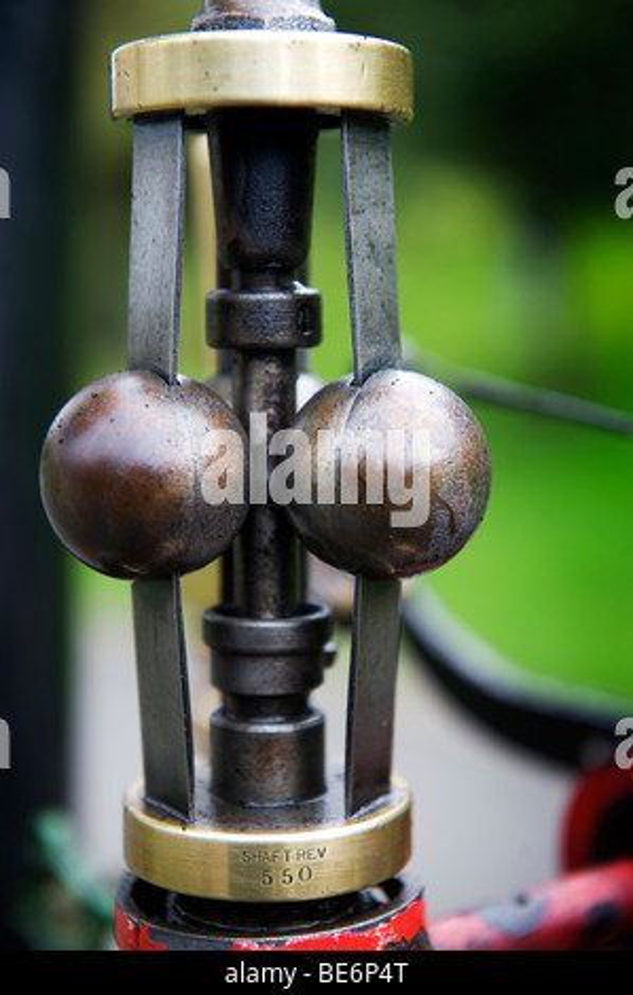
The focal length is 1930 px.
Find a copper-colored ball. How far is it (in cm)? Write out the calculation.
Pixel: (140, 475)
Edge pixels: (134, 371), (145, 576)
Size in the image = sqrt((145 - 134)^2 + (576 - 371)^2) = 205 px
Real size ≈ 4.8 cm
Distance = focal length * real size / size in the image = 1930 * 4.8 / 205 = 45.2 cm
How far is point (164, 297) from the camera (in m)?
0.476
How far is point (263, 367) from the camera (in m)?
0.498
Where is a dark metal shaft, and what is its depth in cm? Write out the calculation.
Pixel: (263, 405)
Edge pixels: (250, 5), (269, 799)
Size in the image = sqrt((269 - 250)^2 + (799 - 5)^2) = 794 px
Real size ≈ 20.5 cm
Distance = focal length * real size / size in the image = 1930 * 20.5 / 794 = 49.8 cm
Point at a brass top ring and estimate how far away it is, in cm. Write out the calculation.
Pixel: (261, 73)
Edge pixels: (113, 73), (411, 75)
Size in the image = sqrt((411 - 113)^2 + (75 - 73)^2) = 298 px
Real size ≈ 7.2 cm
Distance = focal length * real size / size in the image = 1930 * 7.2 / 298 = 46.6 cm
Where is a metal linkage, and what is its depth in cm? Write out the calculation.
Pixel: (159, 356)
Edge pixels: (153, 121), (178, 813)
Size in the image = sqrt((178 - 153)^2 + (813 - 121)^2) = 692 px
Real size ≈ 17.3 cm
Distance = focal length * real size / size in the image = 1930 * 17.3 / 692 = 48.2 cm
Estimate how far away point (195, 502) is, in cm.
45.3
